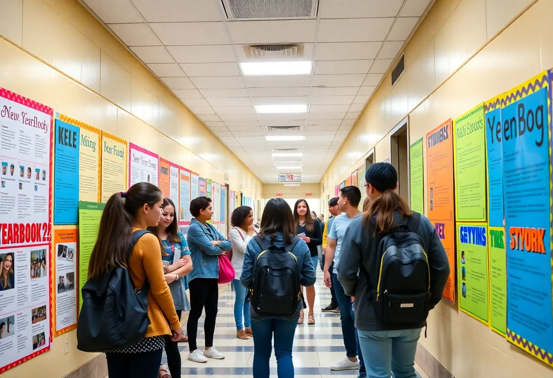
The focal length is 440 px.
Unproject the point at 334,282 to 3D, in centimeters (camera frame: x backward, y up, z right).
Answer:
(-418, -89, 55)

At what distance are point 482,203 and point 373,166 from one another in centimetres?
83

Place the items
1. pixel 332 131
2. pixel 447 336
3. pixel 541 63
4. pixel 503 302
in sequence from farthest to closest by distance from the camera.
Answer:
pixel 332 131
pixel 447 336
pixel 503 302
pixel 541 63

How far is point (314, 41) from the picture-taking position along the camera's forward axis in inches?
181

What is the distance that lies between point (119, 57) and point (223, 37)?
1.09m

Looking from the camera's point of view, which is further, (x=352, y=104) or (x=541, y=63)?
(x=352, y=104)

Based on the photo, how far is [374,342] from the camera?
2.20 meters

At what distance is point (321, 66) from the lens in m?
5.39

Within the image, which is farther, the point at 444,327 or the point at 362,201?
the point at 362,201

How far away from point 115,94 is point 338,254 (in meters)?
2.69

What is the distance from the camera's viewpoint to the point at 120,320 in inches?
75.1

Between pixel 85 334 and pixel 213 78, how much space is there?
4.46 m

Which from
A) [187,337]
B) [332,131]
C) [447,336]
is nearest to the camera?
[447,336]

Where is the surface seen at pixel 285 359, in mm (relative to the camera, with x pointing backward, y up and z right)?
(-2602, -1007, 55)

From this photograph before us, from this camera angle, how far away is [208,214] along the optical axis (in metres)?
4.30

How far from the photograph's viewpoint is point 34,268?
296 cm

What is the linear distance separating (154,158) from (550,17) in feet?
14.7

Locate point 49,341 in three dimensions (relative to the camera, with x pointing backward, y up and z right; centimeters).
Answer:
(-314, -109, -161)

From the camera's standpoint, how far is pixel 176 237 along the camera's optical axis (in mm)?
3480

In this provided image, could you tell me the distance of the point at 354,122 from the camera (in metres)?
8.62

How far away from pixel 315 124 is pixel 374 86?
8.67 ft

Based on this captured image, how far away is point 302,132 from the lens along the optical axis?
962cm

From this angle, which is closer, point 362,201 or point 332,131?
point 362,201
